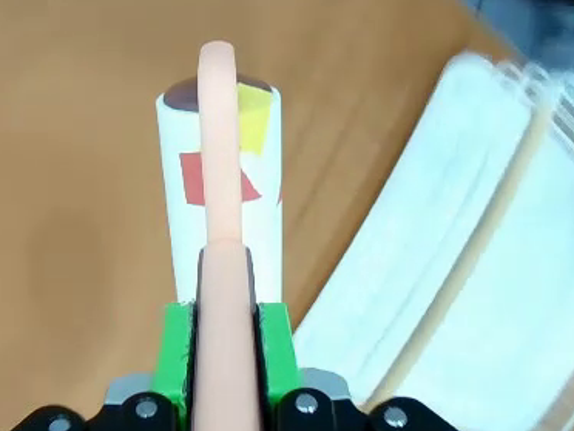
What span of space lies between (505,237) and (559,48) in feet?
4.376

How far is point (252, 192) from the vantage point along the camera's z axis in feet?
0.562

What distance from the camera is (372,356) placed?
527mm

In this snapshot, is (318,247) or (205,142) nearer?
(205,142)

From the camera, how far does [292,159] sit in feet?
1.425

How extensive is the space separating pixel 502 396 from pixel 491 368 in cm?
6.1

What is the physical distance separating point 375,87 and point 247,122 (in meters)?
0.300

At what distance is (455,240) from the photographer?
52.1 centimetres

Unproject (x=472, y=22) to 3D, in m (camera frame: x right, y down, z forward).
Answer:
(0.168, -0.167, 0.460)

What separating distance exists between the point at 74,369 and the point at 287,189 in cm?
22.5

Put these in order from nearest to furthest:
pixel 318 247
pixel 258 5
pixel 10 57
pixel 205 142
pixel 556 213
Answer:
pixel 205 142 → pixel 10 57 → pixel 258 5 → pixel 318 247 → pixel 556 213

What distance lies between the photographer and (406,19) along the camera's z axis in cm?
43.5

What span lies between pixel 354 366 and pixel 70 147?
328mm

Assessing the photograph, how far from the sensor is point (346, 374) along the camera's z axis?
20.54 inches

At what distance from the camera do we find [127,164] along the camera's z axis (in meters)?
0.387

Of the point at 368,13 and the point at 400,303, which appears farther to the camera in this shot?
the point at 400,303

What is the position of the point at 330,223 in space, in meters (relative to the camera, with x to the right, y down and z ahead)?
(0.037, 0.007, 0.465)

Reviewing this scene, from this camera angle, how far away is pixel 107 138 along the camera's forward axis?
376 millimetres

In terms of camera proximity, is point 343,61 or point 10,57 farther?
point 343,61

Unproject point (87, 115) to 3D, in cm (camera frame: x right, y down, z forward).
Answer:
(-13.7, -6.9, 36.5)

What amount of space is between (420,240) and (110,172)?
28.2 centimetres

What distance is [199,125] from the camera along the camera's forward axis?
0.150 m

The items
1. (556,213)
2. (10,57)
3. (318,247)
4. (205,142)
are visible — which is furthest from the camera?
(556,213)
